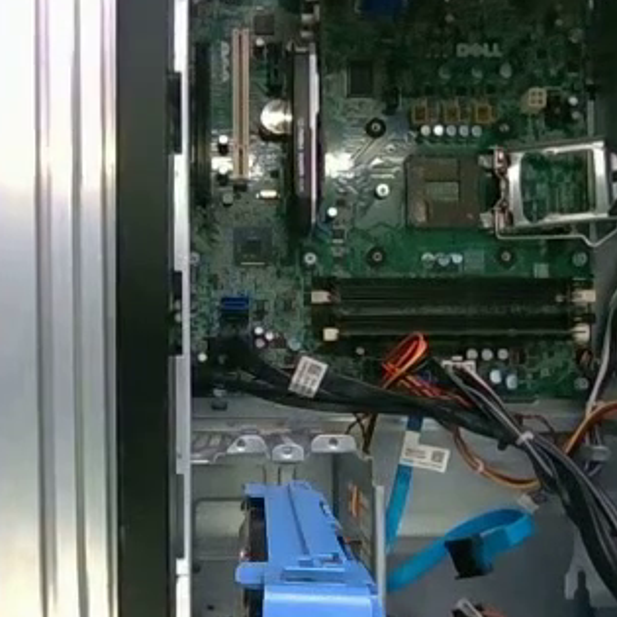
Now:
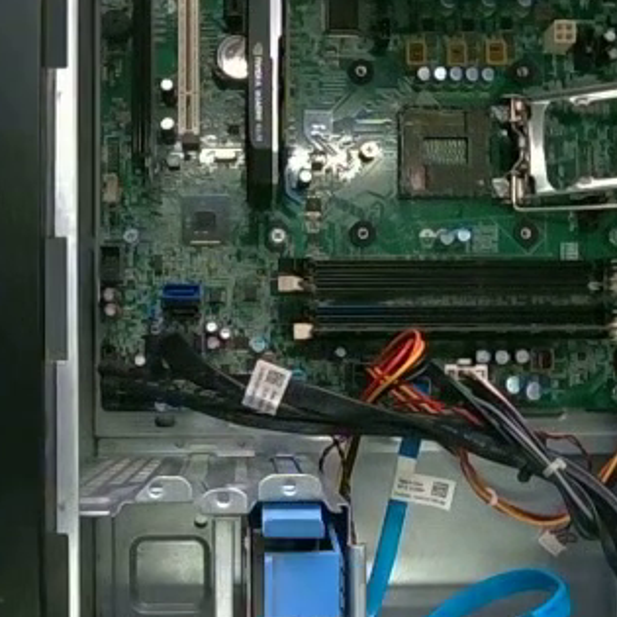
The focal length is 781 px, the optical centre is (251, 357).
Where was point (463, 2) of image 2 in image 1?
[456, 73]
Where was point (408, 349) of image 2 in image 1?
[413, 348]
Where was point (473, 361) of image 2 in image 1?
[463, 357]
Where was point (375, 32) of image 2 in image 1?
[386, 96]
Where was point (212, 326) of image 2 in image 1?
[259, 329]
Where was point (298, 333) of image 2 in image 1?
[327, 336]
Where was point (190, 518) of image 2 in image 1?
[244, 479]
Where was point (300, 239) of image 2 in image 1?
[327, 261]
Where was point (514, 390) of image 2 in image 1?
[496, 381]
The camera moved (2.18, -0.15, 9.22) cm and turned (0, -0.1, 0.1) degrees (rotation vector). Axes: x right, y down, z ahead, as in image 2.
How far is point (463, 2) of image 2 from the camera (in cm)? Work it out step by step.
Match in image 1: (456, 73)
Lens distortion: small
With the camera's turn undone = (456, 73) rotated by (0, 0.1, -0.1) degrees = (457, 73)
Parallax in y = 73 - 2 = 71 px
Pixels from centre = 73 - 357 = -284 px
Depth = (focal length * move down - pixels from centre * move ahead) / parallax = (781 * (-0.15) - (-284) * 9.22) / 71 = (-117.15 - (-2618.48)) / 71 = 2501.33 / 71 = 35.2 cm
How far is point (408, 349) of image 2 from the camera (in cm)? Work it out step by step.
Match in image 1: (413, 348)
Lens distortion: small
With the camera's turn undone = (413, 348) rotated by (0, 0.1, -0.1) degrees = (414, 348)
Parallax in x = 414 - 408 = 6 px, too small to triangulate
Depth: about 28.8 cm
